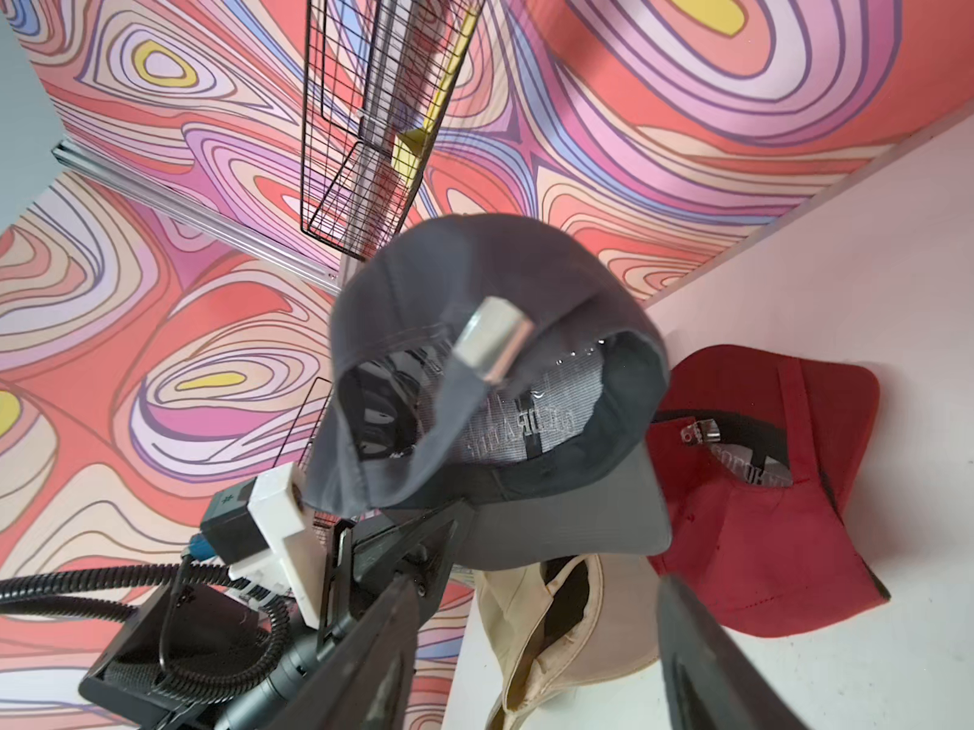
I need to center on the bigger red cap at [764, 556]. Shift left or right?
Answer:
Right
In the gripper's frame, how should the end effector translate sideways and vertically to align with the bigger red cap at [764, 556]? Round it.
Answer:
16 centimeters right / 16 centimeters down
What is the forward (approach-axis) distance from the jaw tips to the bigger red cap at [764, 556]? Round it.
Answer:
14 centimeters
